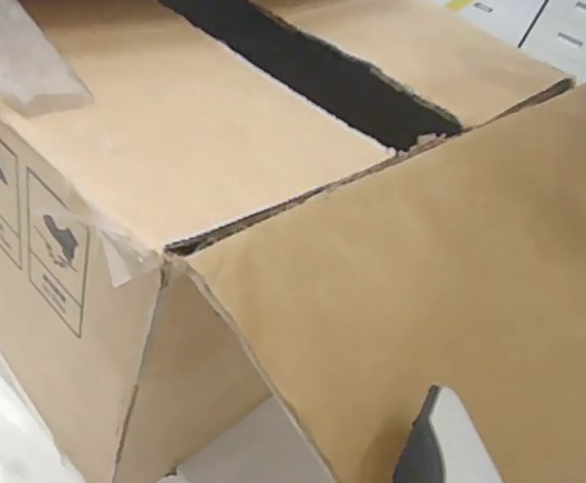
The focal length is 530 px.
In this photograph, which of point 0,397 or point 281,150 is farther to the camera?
point 0,397

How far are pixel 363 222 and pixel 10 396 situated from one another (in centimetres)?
19.8

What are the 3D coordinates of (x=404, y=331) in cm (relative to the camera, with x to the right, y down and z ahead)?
(3.1, 2.6, 15.8)

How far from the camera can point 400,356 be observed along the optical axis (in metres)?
0.152

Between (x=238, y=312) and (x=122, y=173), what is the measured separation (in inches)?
2.19

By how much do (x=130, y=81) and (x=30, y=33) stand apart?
0.035 m

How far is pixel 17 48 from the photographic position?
0.162 m

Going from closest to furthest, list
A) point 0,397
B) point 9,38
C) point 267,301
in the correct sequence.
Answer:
point 267,301 → point 9,38 → point 0,397

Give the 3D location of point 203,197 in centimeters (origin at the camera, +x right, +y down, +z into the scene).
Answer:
(-2.5, -1.2, 15.3)

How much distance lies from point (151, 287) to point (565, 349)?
0.469ft

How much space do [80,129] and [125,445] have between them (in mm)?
113

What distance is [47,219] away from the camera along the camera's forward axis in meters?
0.156

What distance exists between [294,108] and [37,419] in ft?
0.604

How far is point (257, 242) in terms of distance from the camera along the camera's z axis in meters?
0.143

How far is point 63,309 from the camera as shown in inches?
6.71

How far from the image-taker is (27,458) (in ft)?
0.733

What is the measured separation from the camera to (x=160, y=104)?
0.181m

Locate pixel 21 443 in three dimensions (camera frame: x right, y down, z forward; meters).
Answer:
(-0.130, 0.096, 0.228)

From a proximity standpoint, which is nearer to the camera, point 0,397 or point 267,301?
point 267,301

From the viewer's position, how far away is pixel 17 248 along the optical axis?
0.178 m

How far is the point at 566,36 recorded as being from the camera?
289.6 cm

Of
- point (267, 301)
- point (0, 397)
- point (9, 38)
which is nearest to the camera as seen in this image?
point (267, 301)
